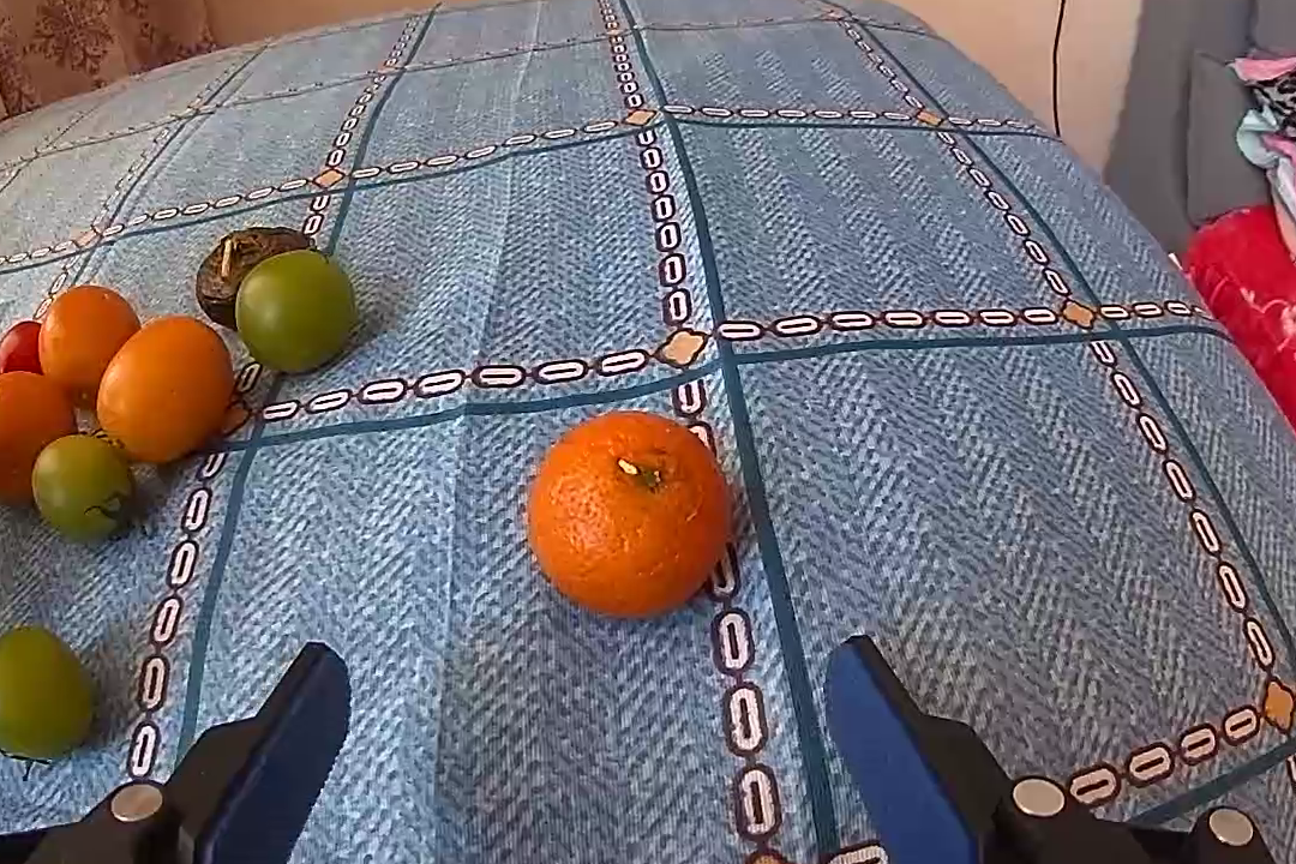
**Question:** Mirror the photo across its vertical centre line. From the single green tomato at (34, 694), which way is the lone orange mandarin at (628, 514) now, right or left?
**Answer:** left

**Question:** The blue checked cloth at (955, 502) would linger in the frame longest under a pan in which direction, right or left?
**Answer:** right

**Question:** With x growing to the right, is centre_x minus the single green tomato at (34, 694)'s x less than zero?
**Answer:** no

